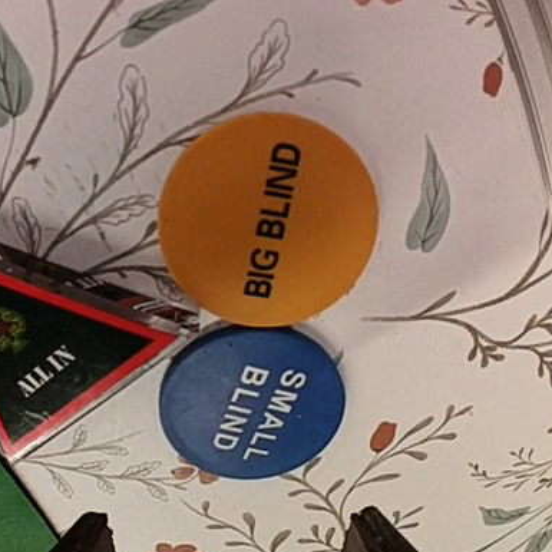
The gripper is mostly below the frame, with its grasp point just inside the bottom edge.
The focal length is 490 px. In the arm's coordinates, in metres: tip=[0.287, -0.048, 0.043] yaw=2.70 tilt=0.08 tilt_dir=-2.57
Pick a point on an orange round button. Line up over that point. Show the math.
Orange round button: pixel (270, 200)
Going straight down, the gripper lands at: (222, 436)
Gap right in the image ≈ 0.012 m
Gap up in the image ≈ 0.062 m
Image right, in the arm's axes = (cos(yaw), sin(yaw)) = (cos(2.70), sin(2.70)) = (-0.904, 0.427)
Image up, in the arm's axes = (-sin(yaw), cos(yaw)) = (-0.427, -0.904)
Move = gap right × image right + gap up × image up = 0.012 × (-0.904, 0.427) + 0.062 × (-0.427, -0.904) = (-0.037, -0.051) m
Target = tip + move = (0.287, -0.048) + (-0.037, -0.051) = (0.250, -0.099) m
Length of the move = √((-0.037)² + (-0.051)²) = 0.063 m
Lined up before the move (within 0.02 m)? 0.063 ≥ 0.02, so no
